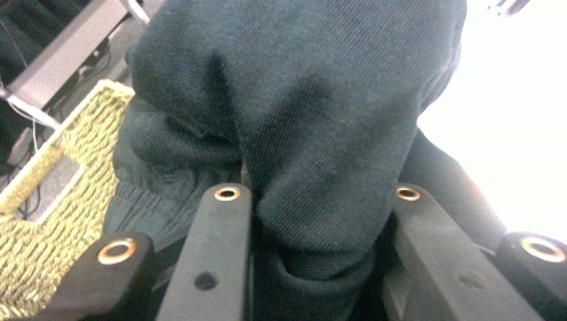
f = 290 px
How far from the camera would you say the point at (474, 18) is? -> The point at (474, 18) appears at a camera distance of 38.3 cm.
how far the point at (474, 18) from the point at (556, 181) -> In the real scene, the point at (474, 18) and the point at (556, 181) are separated by 24.0 cm, point to point.
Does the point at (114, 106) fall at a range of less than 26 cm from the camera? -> No.
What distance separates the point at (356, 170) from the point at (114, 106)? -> The point at (356, 170) and the point at (114, 106) sit about 36.7 cm from each other.
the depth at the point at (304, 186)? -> From where the picture was taken, the point at (304, 186) is about 7.0 cm away.
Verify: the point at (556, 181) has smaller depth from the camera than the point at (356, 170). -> No.
